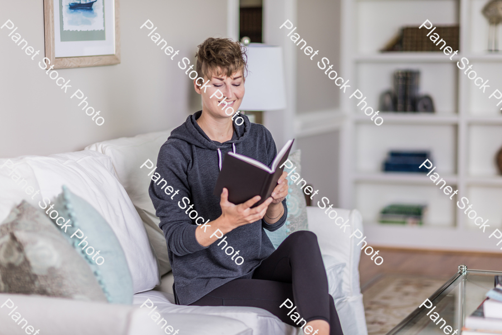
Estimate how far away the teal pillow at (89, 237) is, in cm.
367.0
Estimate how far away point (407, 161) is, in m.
7.108
